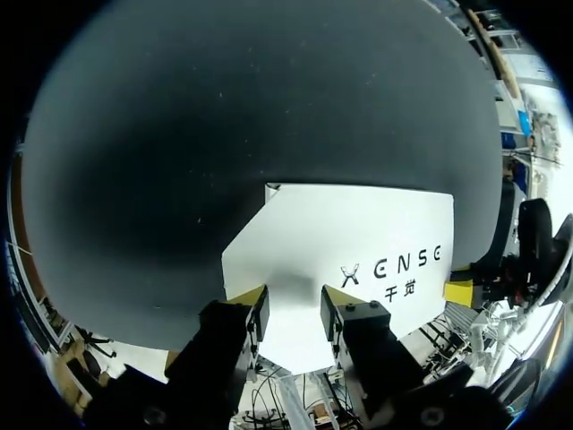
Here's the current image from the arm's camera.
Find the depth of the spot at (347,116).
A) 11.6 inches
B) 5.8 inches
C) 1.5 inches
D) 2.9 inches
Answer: B
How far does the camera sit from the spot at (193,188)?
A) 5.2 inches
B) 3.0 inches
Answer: A
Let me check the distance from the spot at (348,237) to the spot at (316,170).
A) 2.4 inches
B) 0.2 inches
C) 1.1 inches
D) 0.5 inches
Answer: A
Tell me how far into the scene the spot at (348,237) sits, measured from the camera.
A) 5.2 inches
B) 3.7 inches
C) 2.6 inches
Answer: A
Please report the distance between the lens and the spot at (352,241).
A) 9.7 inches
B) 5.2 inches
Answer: B
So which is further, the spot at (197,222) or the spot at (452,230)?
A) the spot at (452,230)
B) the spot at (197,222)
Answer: A
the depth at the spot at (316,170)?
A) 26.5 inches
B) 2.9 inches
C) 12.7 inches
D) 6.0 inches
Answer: D
